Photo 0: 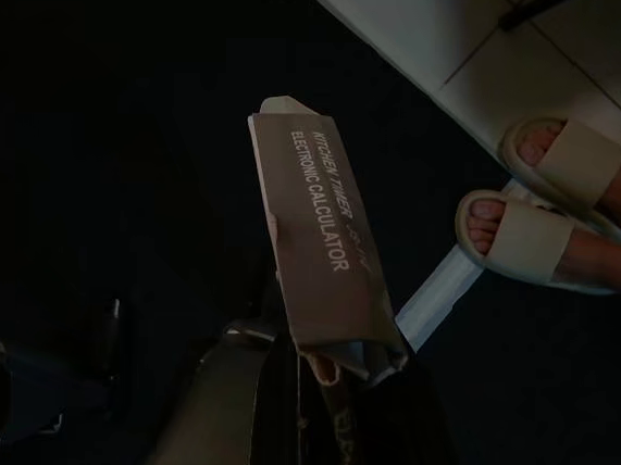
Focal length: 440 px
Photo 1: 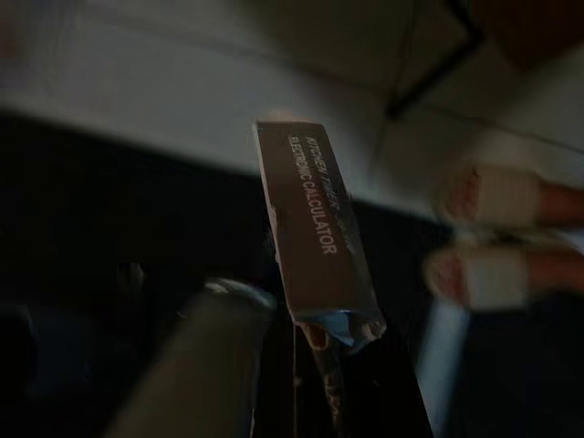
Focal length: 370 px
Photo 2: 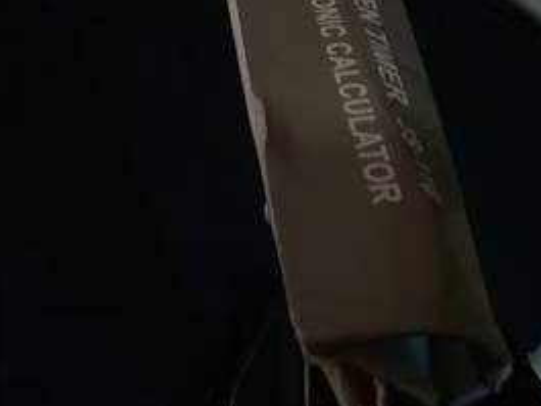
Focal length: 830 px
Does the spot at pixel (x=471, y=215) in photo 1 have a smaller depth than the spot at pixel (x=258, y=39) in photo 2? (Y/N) N.
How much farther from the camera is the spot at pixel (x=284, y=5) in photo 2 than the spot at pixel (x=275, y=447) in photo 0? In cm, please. 2.4
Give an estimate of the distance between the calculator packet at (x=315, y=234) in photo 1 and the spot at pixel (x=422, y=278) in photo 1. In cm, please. 56.6
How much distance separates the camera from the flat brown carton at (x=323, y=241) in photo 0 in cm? 8.1
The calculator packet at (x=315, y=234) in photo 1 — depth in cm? 8.0
